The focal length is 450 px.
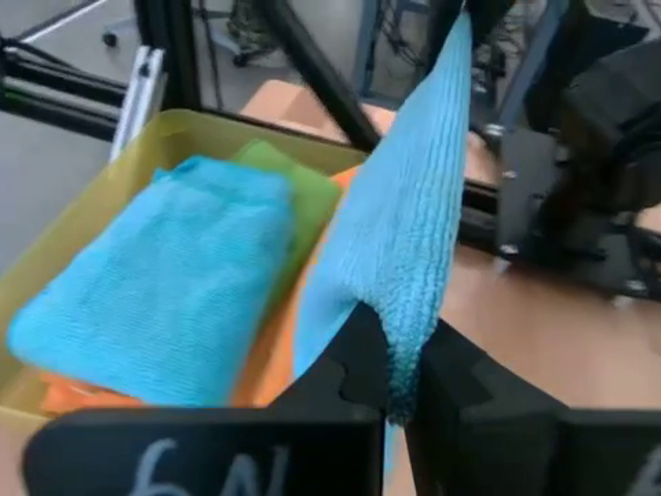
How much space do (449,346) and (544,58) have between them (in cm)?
140.6

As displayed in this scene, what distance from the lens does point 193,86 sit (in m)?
0.358

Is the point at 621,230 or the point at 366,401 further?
the point at 621,230

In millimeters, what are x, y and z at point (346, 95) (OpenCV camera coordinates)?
(12, -112, 329)

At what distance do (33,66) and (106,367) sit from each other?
0.379 meters

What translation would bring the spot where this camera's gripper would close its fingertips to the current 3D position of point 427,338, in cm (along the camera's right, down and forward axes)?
(0.3, -0.2, -2.8)

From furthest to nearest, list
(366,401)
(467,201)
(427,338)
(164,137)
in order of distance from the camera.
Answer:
1. (467,201)
2. (164,137)
3. (427,338)
4. (366,401)

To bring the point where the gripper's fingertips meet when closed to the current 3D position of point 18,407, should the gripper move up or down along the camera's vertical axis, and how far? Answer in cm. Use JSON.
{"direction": "down", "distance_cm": 6.8}

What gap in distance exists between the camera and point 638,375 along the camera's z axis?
31.9 centimetres

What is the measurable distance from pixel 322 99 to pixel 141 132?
0.456 ft

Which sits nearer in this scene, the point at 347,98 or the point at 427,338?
the point at 427,338

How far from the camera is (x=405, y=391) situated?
7.9cm

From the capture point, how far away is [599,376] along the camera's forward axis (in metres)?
0.316

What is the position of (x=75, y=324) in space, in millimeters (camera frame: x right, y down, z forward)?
(-129, 39, 231)

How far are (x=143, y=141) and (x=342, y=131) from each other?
150 mm

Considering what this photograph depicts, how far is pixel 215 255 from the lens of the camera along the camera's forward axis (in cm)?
25.9

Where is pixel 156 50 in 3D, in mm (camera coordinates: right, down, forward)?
(-131, -149, 341)

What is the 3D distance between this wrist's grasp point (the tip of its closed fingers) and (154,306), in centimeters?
16.9

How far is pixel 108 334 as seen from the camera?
0.229 meters

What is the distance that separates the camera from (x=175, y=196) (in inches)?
10.94

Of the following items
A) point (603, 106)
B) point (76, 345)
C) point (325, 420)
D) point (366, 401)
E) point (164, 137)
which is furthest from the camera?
point (164, 137)

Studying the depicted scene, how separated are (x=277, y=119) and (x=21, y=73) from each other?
251mm

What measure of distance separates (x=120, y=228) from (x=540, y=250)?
1.030 feet

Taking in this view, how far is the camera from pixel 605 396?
0.306 metres

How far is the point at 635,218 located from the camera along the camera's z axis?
1.264 ft

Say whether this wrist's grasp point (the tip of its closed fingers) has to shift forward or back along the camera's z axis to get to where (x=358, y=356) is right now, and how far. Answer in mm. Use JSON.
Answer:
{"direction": "back", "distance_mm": 35}

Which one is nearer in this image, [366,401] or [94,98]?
[366,401]
